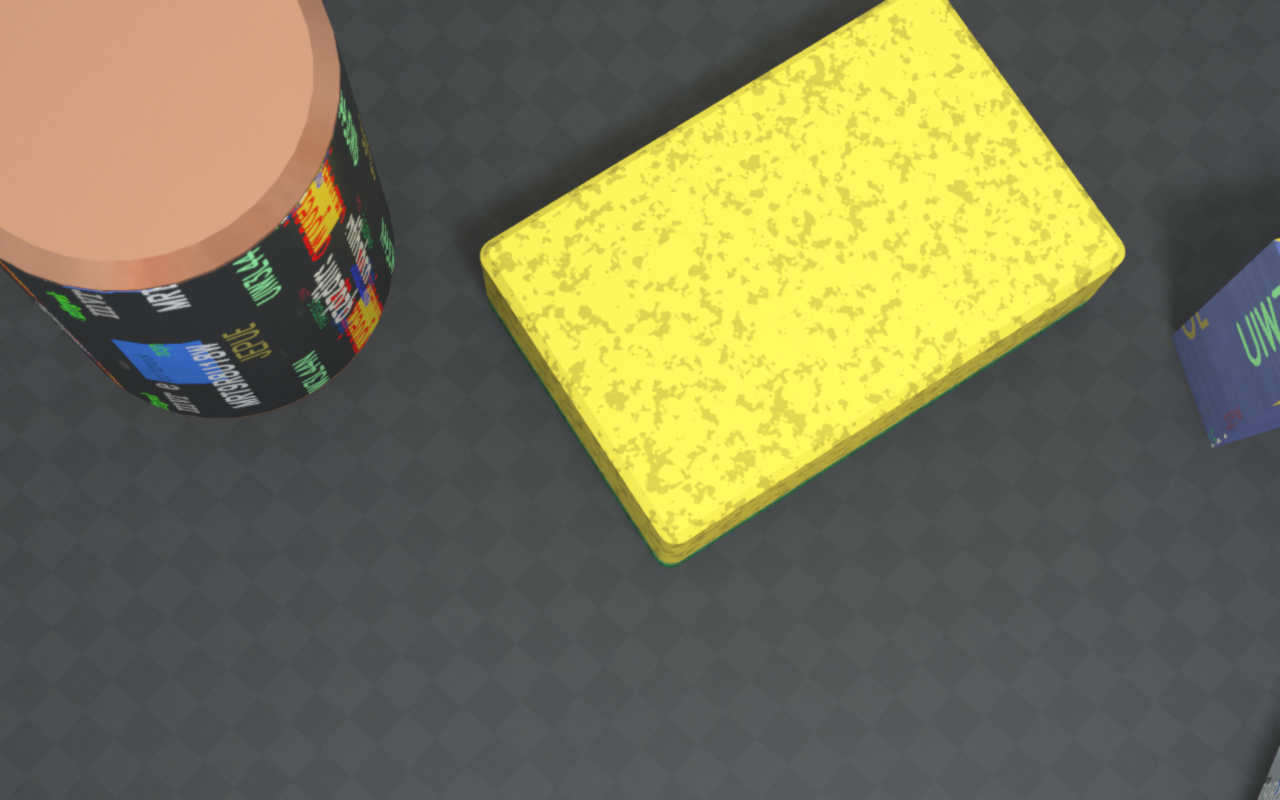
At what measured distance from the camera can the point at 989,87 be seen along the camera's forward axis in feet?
1.444

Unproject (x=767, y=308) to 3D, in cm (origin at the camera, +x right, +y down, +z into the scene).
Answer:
(2.6, -1.9, 42.8)

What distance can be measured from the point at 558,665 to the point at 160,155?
149 millimetres

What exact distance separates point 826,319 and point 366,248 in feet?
0.311

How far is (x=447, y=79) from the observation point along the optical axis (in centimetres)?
47.7

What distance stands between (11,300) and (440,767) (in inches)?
5.55

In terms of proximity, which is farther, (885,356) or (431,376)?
(431,376)

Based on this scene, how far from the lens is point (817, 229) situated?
43.2cm

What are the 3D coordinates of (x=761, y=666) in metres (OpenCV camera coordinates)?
(0.026, 0.057, 0.448)

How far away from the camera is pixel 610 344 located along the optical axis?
0.426 meters

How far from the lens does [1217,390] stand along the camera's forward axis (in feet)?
1.466

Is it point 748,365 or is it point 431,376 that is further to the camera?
point 431,376

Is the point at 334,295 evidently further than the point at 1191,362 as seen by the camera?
No

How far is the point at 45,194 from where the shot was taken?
354 millimetres

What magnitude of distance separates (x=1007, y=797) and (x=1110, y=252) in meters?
0.117

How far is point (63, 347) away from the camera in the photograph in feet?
1.512

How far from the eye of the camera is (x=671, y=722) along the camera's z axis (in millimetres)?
445
